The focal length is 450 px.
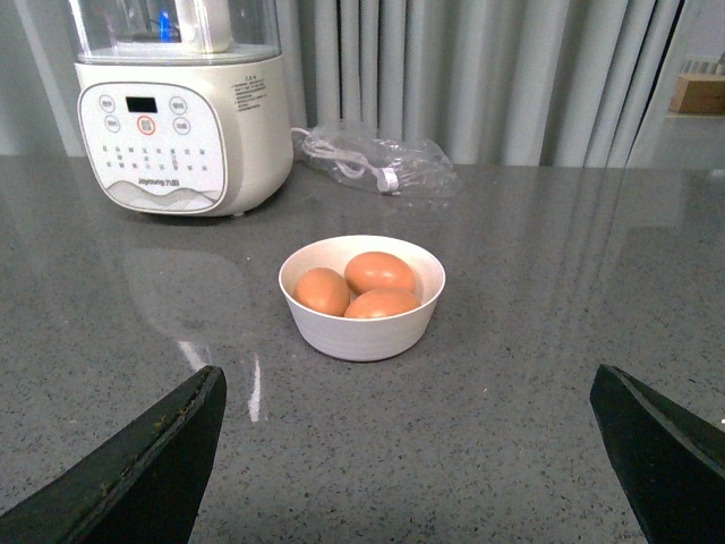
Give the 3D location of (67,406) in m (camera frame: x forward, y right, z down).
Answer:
(0.276, -0.183, 0.079)

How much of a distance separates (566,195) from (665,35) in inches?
10.00

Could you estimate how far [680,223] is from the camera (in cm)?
51.8

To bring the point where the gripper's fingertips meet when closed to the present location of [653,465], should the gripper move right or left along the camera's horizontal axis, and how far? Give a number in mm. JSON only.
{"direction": "right", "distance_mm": 45}

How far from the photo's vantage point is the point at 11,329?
344 millimetres

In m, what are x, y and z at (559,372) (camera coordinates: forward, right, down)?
(0.304, 0.132, 0.064)

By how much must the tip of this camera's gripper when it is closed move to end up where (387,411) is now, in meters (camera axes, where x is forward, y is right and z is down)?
(0.173, 0.007, 0.059)

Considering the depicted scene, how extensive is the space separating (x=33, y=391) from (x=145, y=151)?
259mm

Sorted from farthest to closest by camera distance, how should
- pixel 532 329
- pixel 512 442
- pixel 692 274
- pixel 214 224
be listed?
pixel 214 224 > pixel 692 274 > pixel 532 329 > pixel 512 442

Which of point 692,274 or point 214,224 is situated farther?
point 214,224

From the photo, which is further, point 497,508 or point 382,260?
point 382,260

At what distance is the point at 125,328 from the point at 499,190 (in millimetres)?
481

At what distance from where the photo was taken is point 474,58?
644 mm

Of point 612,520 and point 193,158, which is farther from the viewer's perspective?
point 193,158

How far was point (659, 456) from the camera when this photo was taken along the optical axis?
0.08 meters

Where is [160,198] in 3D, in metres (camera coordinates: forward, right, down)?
(0.475, -0.215, -0.083)

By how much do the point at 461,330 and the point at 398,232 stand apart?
0.593ft

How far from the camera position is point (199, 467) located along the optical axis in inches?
3.44

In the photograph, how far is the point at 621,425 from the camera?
0.09 meters

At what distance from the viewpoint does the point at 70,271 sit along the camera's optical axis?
419 millimetres

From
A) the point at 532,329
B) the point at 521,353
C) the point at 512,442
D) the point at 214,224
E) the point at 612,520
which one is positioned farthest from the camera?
the point at 214,224

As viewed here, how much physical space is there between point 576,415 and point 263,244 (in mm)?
327

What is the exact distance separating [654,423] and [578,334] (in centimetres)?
28.1

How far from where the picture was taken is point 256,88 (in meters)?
0.46

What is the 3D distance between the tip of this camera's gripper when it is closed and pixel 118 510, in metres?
0.06

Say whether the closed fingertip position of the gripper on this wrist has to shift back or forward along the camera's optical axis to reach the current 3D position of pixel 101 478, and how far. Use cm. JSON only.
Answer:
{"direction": "back", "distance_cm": 3.5}

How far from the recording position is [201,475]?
0.09 m
